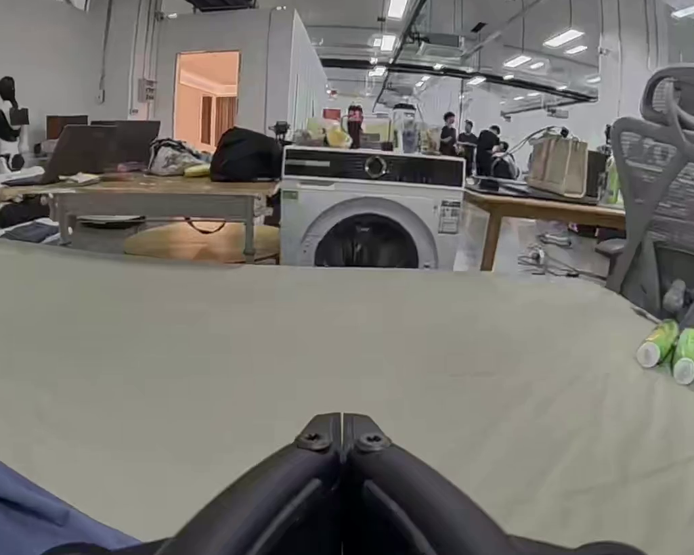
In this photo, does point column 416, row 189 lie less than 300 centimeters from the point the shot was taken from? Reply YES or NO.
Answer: YES
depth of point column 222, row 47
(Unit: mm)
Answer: The estimated depth of point column 222, row 47 from the camera is 5187 millimeters.
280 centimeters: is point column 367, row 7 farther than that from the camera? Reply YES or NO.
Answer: YES
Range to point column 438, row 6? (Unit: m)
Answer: The estimated depth of point column 438, row 6 from the camera is 6.672 meters.
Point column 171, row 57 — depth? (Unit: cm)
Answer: In this image, the depth of point column 171, row 57 is roughly 515.3 centimeters.
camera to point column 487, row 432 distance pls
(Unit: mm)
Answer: From the viewpoint of this photo, point column 487, row 432 is 379 millimeters away.
